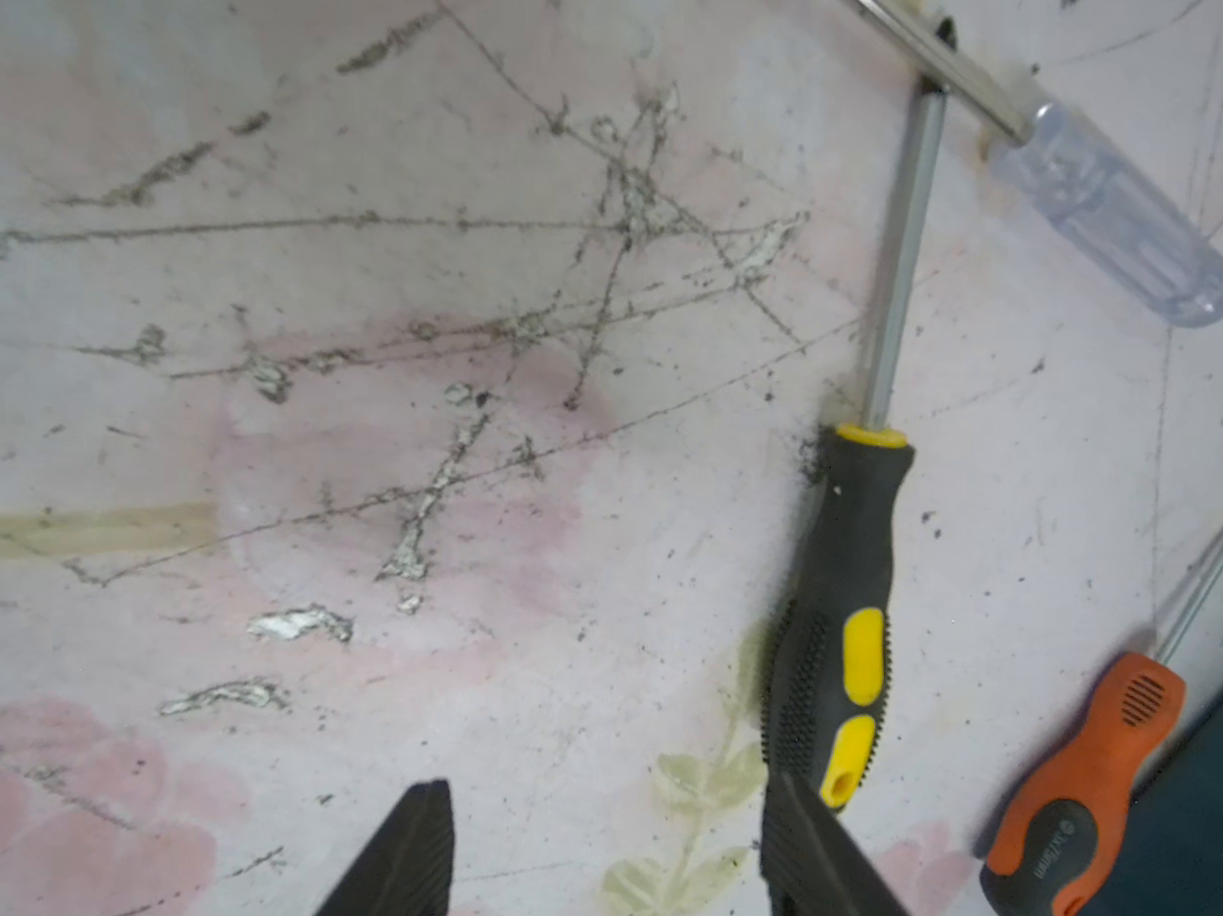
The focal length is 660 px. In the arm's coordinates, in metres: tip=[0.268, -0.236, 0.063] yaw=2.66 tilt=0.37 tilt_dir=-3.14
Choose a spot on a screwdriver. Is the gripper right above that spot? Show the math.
Screwdriver: at (1063, 825)
Going straight down, the gripper lands at: (533, 631)
Gap right in the picture ≈ 0.148 m
Gap up in the picture ≈ -0.078 m
Picture right, in the arm's axes = (cos(yaw), sin(yaw)) = (cos(2.66), sin(2.66)) = (-0.886, 0.463)
Picture up, in the arm's axes = (-sin(yaw), cos(yaw)) = (-0.463, -0.886)
Move = gap right × picture right + gap up × picture up = 0.148 × (-0.886, 0.463) + (-0.078) × (-0.463, -0.886) = (-0.095, 0.138) m
Target = tip + move = (0.268, -0.236) + (-0.095, 0.138) = (0.173, -0.098) m
Distance to move = √((-0.095)² + 0.138²) = 0.168 m
Lined up (within 0.02 m)? 0.168 ≥ 0.02, so no
